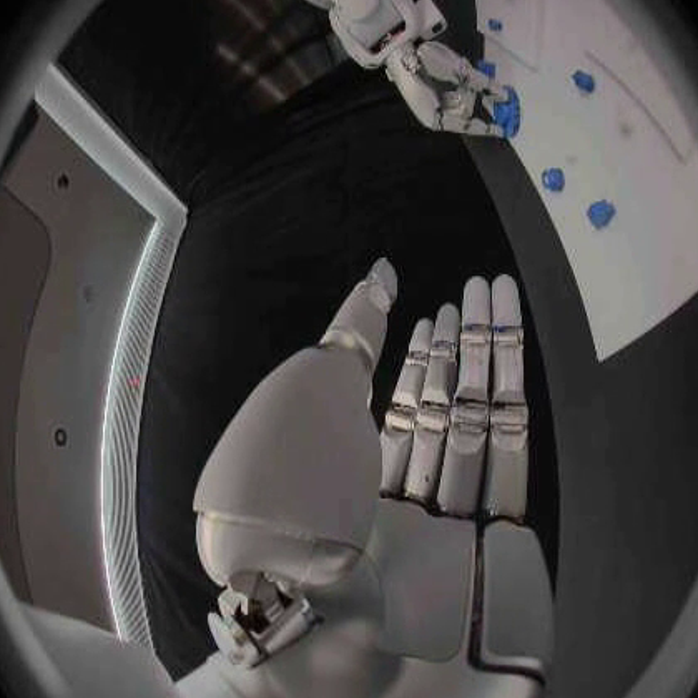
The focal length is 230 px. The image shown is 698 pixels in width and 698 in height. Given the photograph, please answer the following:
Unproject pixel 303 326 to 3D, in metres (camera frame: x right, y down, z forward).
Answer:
(-0.164, -0.066, 0.803)

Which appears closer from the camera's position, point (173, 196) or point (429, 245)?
point (429, 245)

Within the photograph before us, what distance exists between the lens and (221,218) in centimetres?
119.3

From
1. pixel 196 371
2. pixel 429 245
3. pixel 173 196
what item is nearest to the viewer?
pixel 429 245

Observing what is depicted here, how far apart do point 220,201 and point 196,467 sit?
1305 millimetres

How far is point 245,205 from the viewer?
45.36 inches

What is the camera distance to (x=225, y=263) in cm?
104.7

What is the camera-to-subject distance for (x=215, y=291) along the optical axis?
3.310 feet

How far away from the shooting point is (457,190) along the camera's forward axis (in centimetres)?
72.2

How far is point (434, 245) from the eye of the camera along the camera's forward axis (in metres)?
0.703

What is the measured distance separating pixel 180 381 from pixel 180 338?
200 millimetres

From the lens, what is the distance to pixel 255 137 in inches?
46.67

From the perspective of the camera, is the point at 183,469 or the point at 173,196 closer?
the point at 183,469

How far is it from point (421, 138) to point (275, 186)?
0.792 metres

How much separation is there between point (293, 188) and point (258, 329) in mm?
639

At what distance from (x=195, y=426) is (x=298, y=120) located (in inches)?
60.33

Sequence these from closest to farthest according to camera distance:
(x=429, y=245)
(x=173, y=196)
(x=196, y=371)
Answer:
1. (x=429, y=245)
2. (x=196, y=371)
3. (x=173, y=196)

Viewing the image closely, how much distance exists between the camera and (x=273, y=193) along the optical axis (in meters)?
1.101

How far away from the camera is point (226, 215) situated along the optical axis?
3.886 feet

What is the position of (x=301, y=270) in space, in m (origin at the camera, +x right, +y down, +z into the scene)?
(-0.189, -0.254, 0.877)

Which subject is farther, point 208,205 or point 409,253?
point 208,205

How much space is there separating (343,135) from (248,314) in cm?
95.1

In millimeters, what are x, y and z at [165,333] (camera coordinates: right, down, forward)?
(-1066, -89, 1063)
